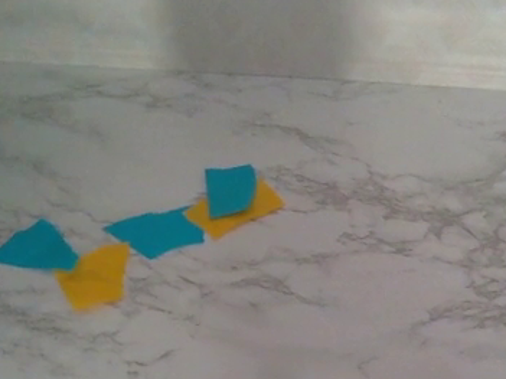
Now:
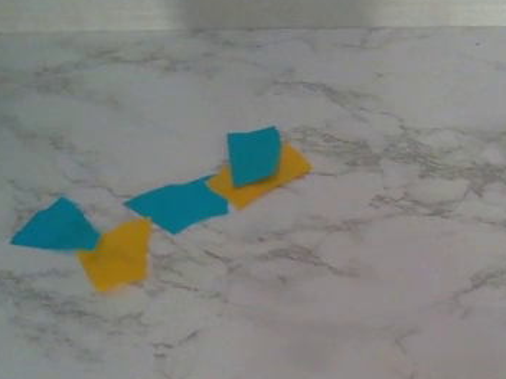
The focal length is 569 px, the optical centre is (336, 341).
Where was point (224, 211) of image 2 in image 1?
[199, 240]
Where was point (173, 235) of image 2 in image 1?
[150, 260]
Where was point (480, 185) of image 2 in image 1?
[439, 228]
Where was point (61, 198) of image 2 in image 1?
[41, 220]
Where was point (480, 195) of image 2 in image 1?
[439, 237]
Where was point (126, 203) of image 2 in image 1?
[105, 228]
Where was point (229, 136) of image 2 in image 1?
[207, 171]
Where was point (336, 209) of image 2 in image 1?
[306, 243]
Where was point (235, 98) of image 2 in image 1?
[214, 136]
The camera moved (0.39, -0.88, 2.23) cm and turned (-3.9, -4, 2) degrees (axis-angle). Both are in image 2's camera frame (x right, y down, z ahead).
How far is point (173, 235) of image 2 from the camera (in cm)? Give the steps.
In image 1: (150, 260)
Lens distortion: small
Without the rotation = (150, 260) rotated by (3.9, 4, -2) degrees = (188, 228)
Shift in x = 188 - 173 = 15 px
Pixels from centre = 188 - 336 = -148 px
Depth = (focal length · move right - pixels from centre · move ahead) / shift = (569 · 0.39 - (-148) · 2.23) / 15 = (221.91 - (-330.04)) / 15 = 551.95 / 15 = 36.8 cm
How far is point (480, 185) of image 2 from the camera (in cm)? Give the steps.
In image 1: (439, 228)
Lens distortion: small
Without the rotation = (439, 228) rotated by (3.9, 4, -2) degrees = (478, 181)
Shift in y = 181 - 185 = -4 px, too small to triangulate
Estimated depth ≈ 38.0 cm
